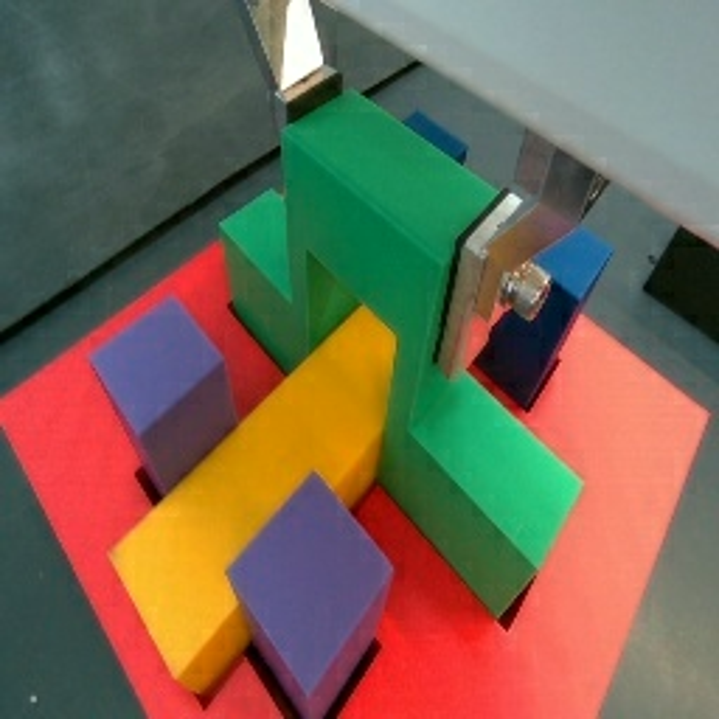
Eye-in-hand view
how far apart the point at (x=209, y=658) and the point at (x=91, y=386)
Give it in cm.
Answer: 11.4 centimeters
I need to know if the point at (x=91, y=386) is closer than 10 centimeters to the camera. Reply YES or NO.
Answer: NO
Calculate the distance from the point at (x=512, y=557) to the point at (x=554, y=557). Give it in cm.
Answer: 4.9 centimeters
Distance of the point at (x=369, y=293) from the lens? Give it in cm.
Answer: 13.2 centimeters
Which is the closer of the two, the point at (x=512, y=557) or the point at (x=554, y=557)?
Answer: The point at (x=512, y=557)
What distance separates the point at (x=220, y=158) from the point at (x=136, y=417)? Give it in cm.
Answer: 25.5 centimeters
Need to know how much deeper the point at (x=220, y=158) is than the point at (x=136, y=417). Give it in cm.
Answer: 21.5 centimeters
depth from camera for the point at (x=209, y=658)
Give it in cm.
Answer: 12.9 centimeters
